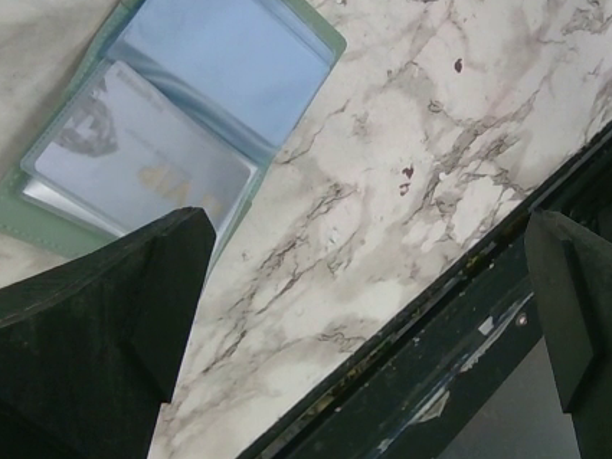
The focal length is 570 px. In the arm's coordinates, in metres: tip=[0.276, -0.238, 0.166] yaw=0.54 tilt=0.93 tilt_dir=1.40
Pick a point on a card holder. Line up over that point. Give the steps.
Card holder: pixel (18, 209)
Going straight down, the gripper lands at: (173, 143)
Gap right in the image ≈ -0.062 m
Gap up in the image ≈ -0.015 m
Image right, in the arm's axes = (cos(yaw), sin(yaw)) = (cos(0.54), sin(0.54)) = (0.858, 0.514)
Image up, in the arm's axes = (-sin(yaw), cos(yaw)) = (-0.514, 0.858)
Move = gap right * image right + gap up * image up = -0.062 * (0.858, 0.514) + (-0.015) * (-0.514, 0.858) = (-0.045, -0.045) m
Target = tip + move = (0.276, -0.238) + (-0.045, -0.045) = (0.231, -0.283) m
Length of the move = sqrt((-0.045)^2 + (-0.045)^2) = 0.064 m
Lined up to begin with (within 0.02 m)? 0.064 >= 0.02, so no
